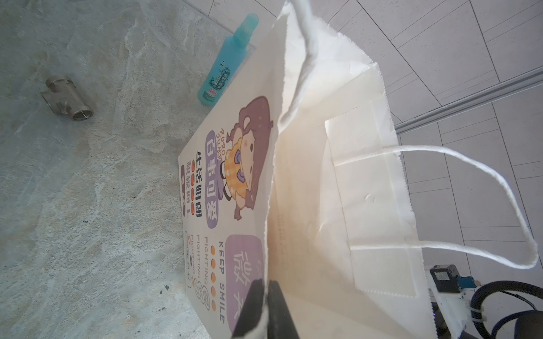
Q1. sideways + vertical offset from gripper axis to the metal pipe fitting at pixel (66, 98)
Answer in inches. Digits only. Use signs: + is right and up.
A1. -9.6, 2.6

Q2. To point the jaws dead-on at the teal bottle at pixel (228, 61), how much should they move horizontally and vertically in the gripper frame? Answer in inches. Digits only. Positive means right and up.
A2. -1.8, 4.2

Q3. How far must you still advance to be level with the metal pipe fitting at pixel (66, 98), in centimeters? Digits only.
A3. 19.6

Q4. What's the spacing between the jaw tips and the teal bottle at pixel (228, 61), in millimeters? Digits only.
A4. 281

